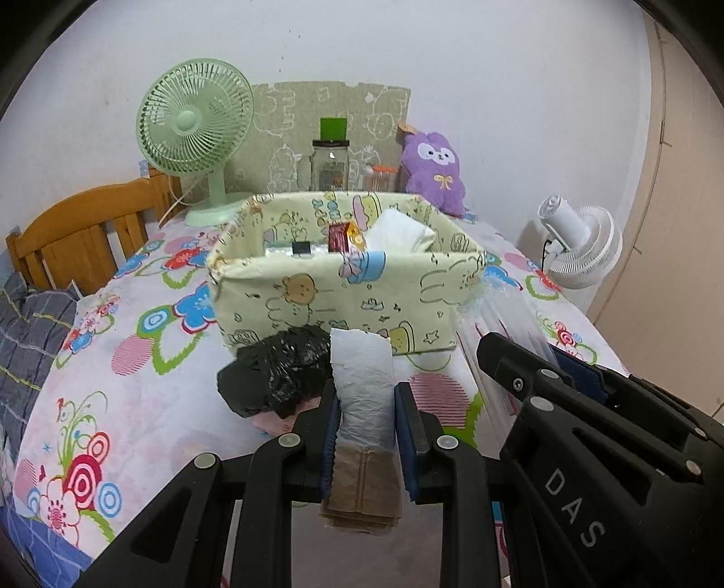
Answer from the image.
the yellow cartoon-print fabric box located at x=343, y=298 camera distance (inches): 7.1
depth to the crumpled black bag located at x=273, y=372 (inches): 6.4
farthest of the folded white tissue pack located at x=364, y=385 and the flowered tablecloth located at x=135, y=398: flowered tablecloth
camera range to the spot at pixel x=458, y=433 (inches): 7.1
